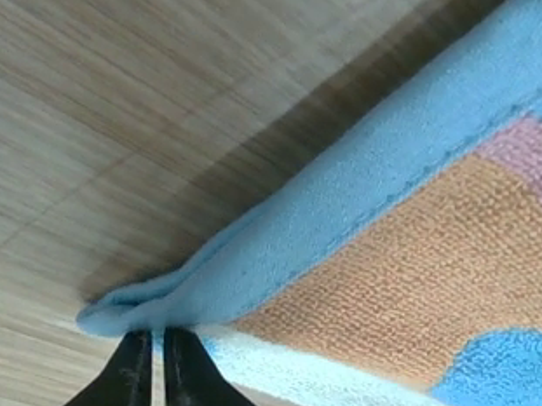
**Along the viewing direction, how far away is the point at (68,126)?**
3.9 in

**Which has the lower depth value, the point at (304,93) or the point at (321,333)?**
the point at (304,93)

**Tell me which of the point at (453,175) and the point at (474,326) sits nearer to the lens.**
the point at (453,175)

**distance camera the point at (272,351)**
6.0 in

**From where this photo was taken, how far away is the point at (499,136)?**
4.3 in

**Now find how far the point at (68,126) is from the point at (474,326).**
3.9 in

